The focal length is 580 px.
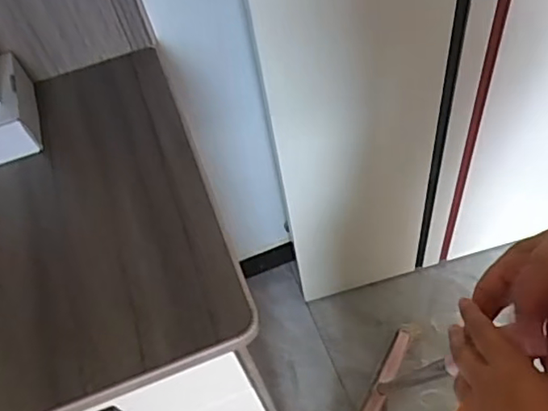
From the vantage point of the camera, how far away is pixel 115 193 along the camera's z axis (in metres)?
0.696

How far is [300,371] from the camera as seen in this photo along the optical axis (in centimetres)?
136.4

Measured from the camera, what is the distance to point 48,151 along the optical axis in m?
0.745

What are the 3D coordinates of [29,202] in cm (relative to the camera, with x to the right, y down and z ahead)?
(-29.1, -0.4, 70.3)

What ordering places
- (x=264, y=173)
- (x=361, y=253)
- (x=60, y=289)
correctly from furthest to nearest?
1. (x=361, y=253)
2. (x=264, y=173)
3. (x=60, y=289)

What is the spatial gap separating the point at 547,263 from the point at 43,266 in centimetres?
52.0

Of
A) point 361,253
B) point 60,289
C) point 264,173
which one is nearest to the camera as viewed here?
point 60,289

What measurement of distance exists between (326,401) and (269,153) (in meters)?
0.594

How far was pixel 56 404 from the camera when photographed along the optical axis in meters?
0.560

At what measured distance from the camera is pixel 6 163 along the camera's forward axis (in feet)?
2.426

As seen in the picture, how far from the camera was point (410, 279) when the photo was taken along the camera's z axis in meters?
1.455

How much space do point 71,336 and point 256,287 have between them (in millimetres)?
923

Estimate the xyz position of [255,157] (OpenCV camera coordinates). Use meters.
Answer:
(-0.038, -0.099, 1.183)

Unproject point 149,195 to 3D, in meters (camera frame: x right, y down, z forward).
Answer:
(-0.145, -0.011, 0.682)

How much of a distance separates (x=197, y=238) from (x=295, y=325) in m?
0.861

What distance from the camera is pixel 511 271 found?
42.6cm

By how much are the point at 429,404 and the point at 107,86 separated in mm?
930

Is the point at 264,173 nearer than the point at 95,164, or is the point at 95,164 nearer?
the point at 95,164

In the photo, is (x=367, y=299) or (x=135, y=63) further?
(x=367, y=299)

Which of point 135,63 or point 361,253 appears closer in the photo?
point 135,63

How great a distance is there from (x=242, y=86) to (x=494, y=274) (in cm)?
70.8

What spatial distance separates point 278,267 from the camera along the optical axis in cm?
151.5

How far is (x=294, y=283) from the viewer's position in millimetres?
1519
